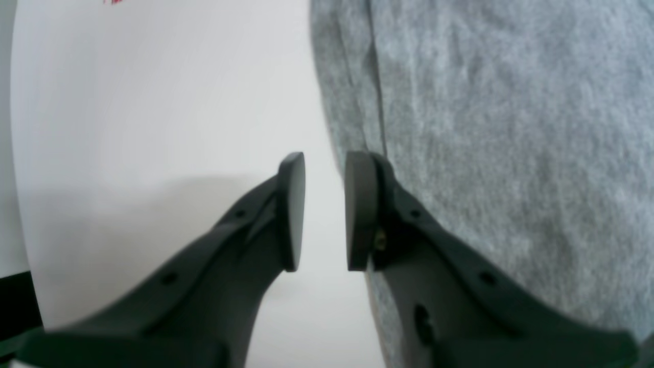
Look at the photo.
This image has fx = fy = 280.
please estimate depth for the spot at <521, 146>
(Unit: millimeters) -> 154 mm
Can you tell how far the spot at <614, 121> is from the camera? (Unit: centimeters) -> 14.2 cm
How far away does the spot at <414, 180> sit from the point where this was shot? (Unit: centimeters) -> 16.9 cm
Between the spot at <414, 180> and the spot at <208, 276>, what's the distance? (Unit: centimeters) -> 13.5 cm
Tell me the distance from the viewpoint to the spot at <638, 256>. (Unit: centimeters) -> 14.3 cm
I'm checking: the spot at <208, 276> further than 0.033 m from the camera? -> Yes
